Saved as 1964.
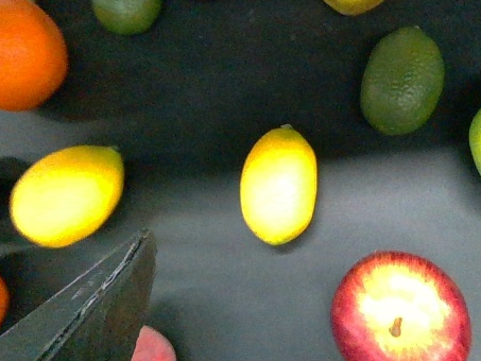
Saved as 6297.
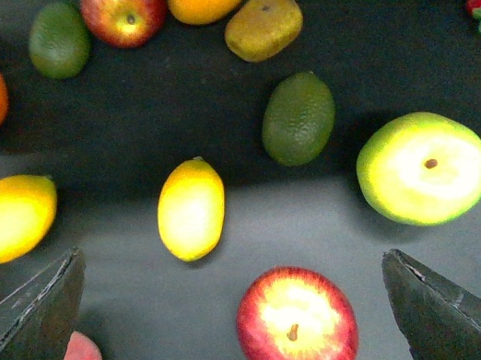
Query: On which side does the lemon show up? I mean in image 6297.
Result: left
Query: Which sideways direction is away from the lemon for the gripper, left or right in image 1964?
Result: right
